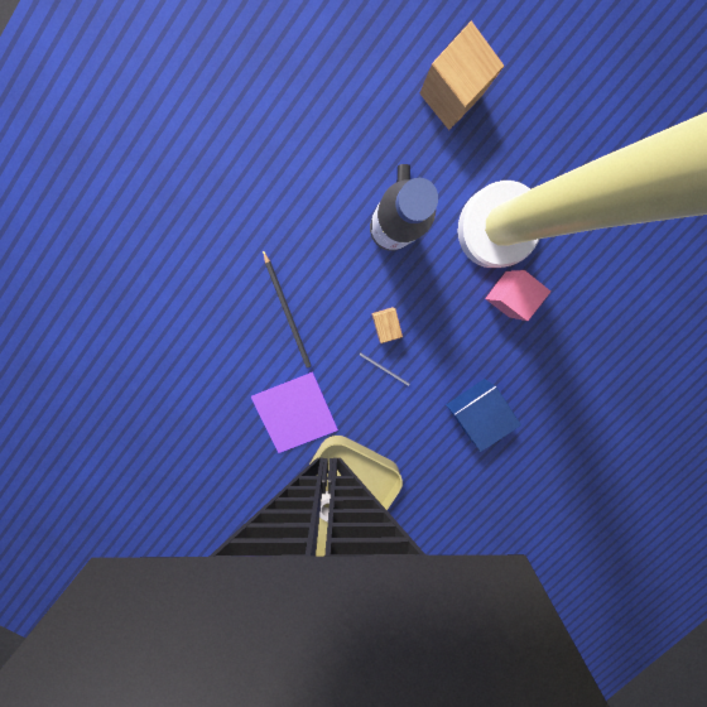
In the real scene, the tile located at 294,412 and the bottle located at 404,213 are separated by 267mm, point to point.
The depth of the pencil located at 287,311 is 375mm.
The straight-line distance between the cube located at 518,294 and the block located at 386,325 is 145mm.
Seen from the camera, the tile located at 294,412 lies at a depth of 406mm.
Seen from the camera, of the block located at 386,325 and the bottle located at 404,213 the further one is the block.
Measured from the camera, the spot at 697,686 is 1573mm away.
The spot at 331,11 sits 321mm from the camera.
